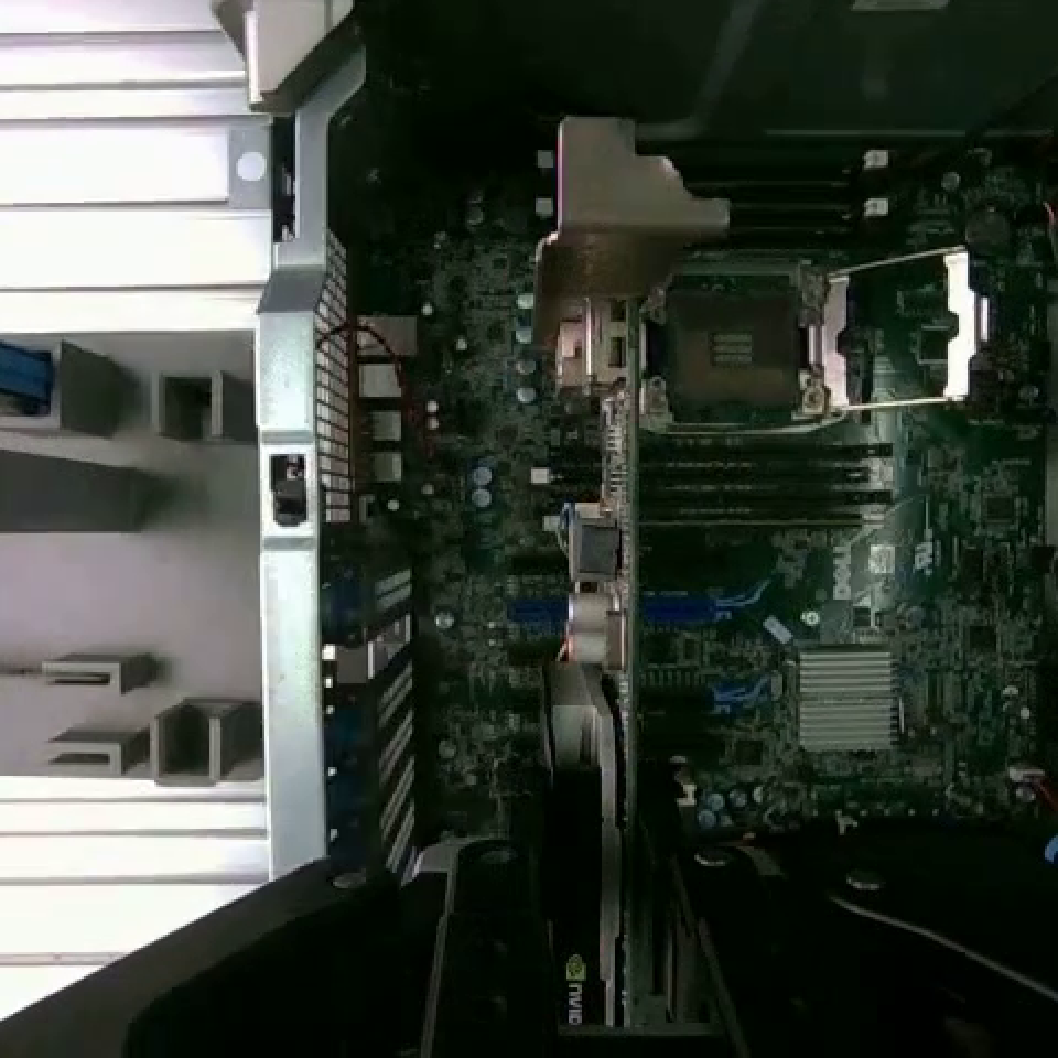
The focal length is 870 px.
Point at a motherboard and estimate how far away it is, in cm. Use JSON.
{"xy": [838, 545], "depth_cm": 39.0}
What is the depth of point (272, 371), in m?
0.24
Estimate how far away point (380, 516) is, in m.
0.38
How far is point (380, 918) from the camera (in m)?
0.10
